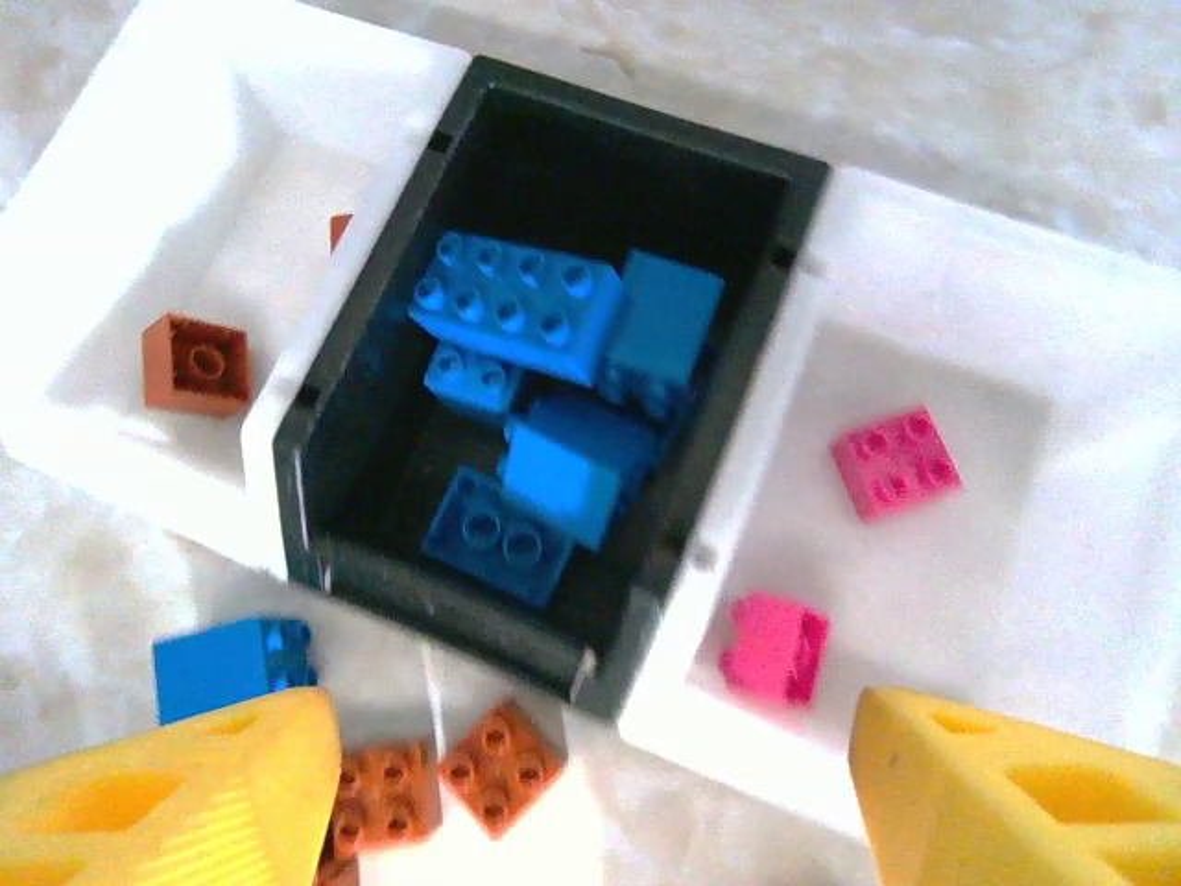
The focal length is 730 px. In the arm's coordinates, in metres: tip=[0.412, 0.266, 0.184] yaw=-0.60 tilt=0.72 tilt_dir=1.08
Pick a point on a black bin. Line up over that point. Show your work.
Black bin: pixel (351, 397)
Going straight down, the gripper lands at: (631, 682)
Gap right in the picture ≈ -0.083 m
Gap up in the picture ≈ 0.082 m
Picture right, in the arm's axes = (cos(yaw), sin(yaw)) = (cos(-0.60), sin(-0.60)) = (0.825, -0.565)
Picture up, in the arm's axes = (-sin(yaw), cos(yaw)) = (0.565, 0.825)
Move = gap right × picture right + gap up × picture up = -0.083 × (0.825, -0.565) + 0.082 × (0.565, 0.825) = (-0.022, 0.115) m
New position = tip + move = (0.412, 0.266) + (-0.022, 0.115) = (0.390, 0.381) m
Length of the move = √((-0.022)² + 0.115²) = 0.117 m
Lined up before the move (within 0.02 m)? 0.117 ≥ 0.02, so no
